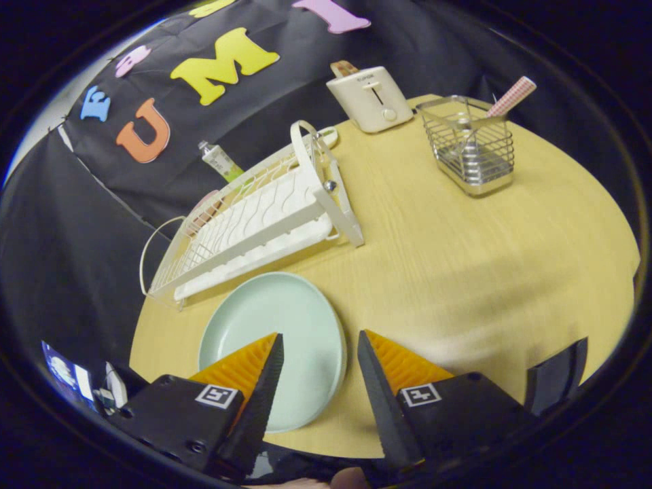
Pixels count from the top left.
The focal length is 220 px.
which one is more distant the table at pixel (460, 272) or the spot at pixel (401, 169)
The spot at pixel (401, 169).
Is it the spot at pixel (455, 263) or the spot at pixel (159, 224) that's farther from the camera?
The spot at pixel (159, 224).
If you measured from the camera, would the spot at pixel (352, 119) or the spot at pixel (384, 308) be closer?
The spot at pixel (384, 308).
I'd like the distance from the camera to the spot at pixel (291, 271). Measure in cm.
27 cm.
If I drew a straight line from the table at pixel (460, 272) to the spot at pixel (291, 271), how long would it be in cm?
19 cm.
